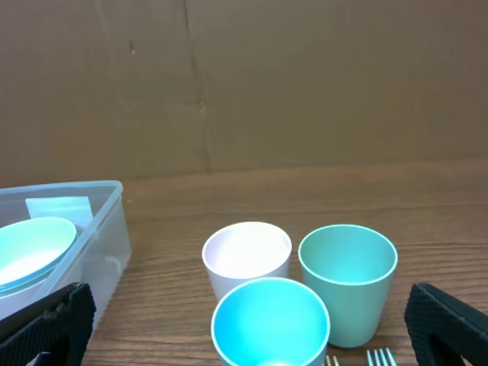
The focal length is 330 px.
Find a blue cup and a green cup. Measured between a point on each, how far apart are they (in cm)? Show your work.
Blue cup: at (271, 316), depth ~ 25.1 cm
Green cup: at (346, 253), depth ~ 30.6 cm
Difference in the image plane ~ 8.2 cm
Depth difference = 30.6 - 25.1 = 5.5 cm
Straight-line distance = sqrt(difference in the image plane**2 + depth difference**2) = sqrt(8.2**2 + 5.5**2) = 9.9 cm
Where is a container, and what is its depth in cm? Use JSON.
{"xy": [79, 201], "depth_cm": 40.2}
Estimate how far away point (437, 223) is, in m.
0.427
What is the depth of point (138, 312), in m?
0.338
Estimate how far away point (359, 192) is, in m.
0.518
